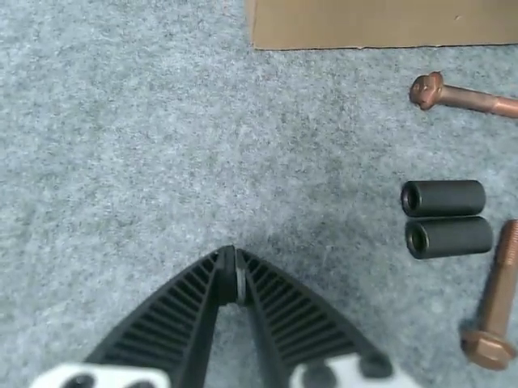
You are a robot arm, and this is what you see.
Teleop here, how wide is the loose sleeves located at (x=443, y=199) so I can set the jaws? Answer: 1.7 cm.
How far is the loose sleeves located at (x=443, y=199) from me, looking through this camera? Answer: 17.3 cm.
